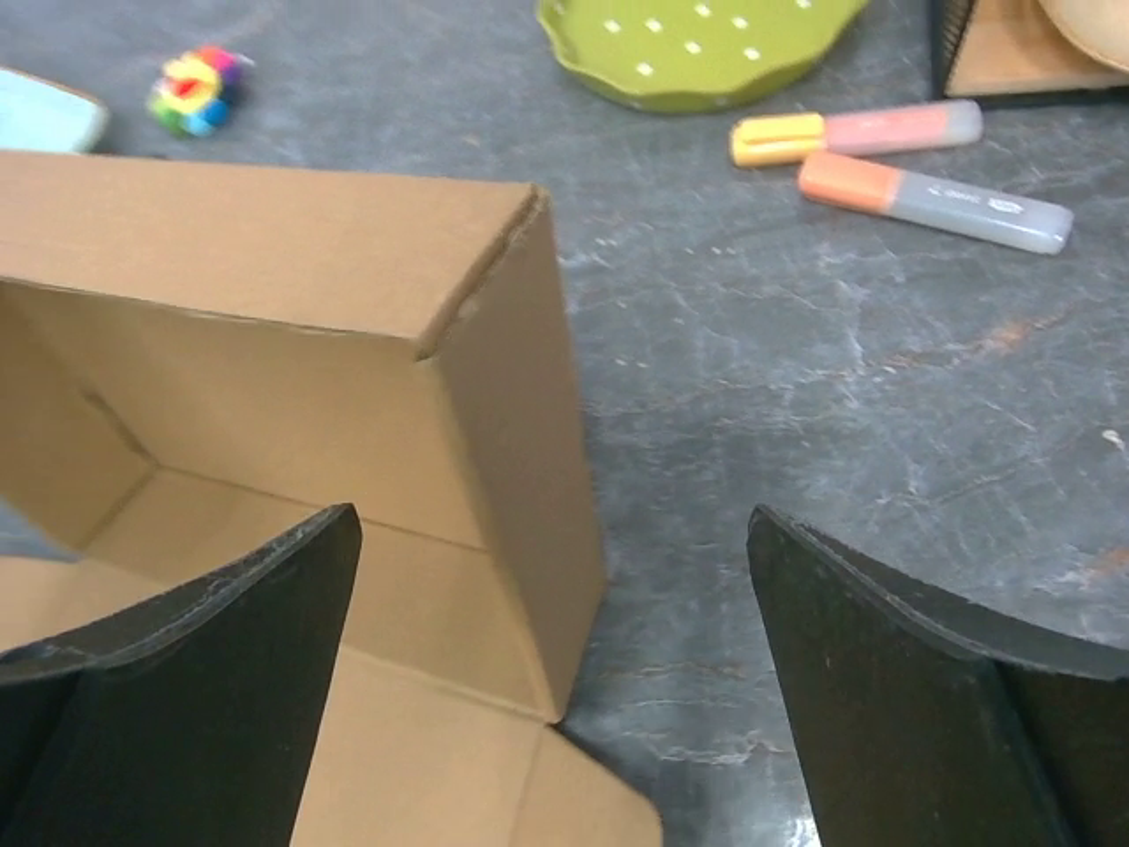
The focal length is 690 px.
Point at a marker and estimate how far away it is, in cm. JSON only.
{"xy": [840, 180], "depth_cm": 33.0}
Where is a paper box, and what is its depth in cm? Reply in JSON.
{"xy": [244, 348], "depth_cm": 25.5}
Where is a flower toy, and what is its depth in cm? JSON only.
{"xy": [194, 96], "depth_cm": 47.9}
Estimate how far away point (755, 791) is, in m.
0.247
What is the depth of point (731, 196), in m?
0.359
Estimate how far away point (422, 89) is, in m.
0.452
